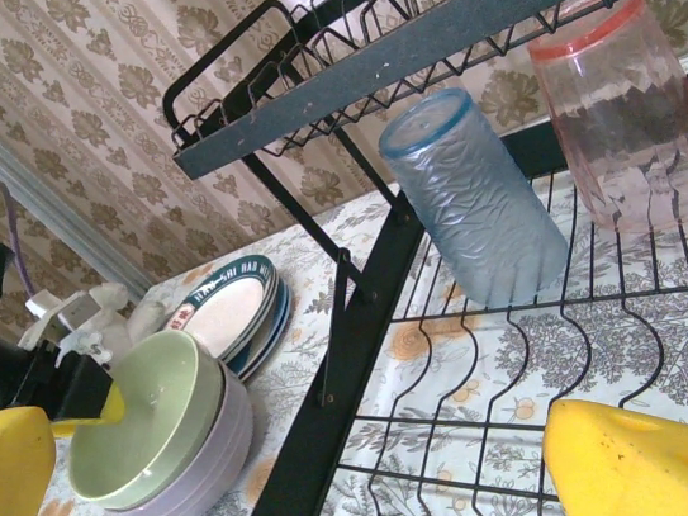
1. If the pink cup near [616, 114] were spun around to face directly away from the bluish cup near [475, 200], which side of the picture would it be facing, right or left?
Right.
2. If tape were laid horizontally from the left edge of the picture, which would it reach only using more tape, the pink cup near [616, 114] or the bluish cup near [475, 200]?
The pink cup.
